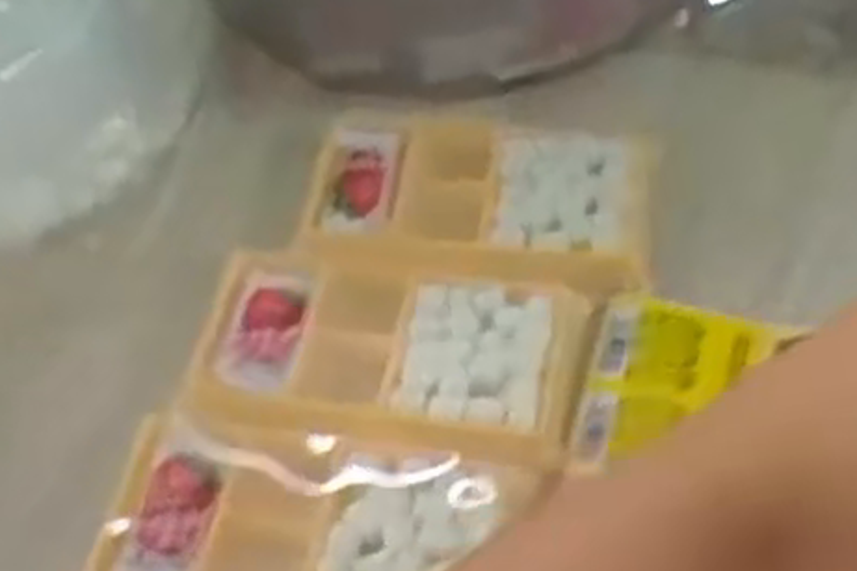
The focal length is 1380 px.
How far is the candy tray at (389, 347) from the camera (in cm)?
48.1
